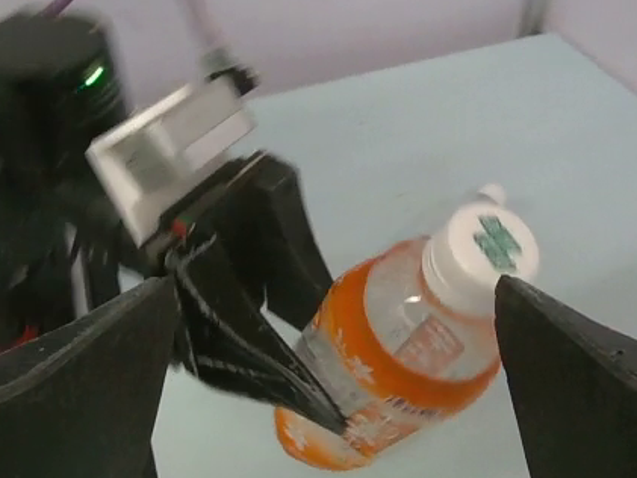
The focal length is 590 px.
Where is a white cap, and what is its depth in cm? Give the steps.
Pixel: (484, 245)
Opposite edges: (436, 297), (521, 219)
Span in pixels = √((521 - 436)² + (297 - 219)²) = 115 px
Physical span ≈ 3.5 cm
Distance from the camera = focal length · physical span / span in pixels = 590 · 3.5 / 115 = 18.0 cm
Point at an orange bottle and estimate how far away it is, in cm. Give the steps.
Pixel: (397, 344)
Opposite edges: (361, 265), (451, 413)
Span in pixels = √((451 - 361)² + (413 - 265)²) = 173 px
Physical span ≈ 6.3 cm
Distance from the camera = focal length · physical span / span in pixels = 590 · 6.3 / 173 = 21.5 cm
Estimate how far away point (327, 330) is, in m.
0.23
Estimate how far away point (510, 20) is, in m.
0.96
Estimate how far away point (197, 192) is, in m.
0.27
